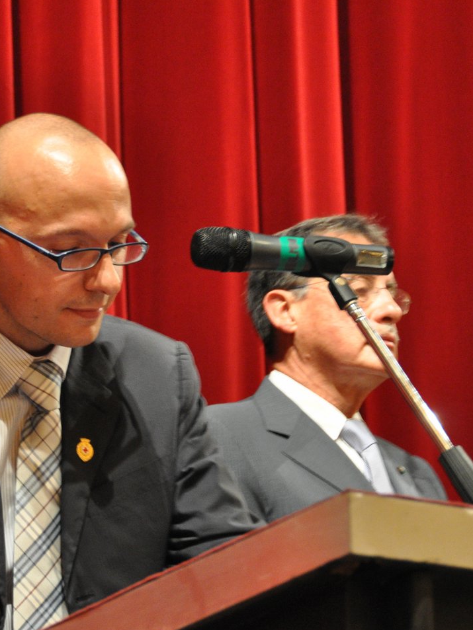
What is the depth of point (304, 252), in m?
2.599
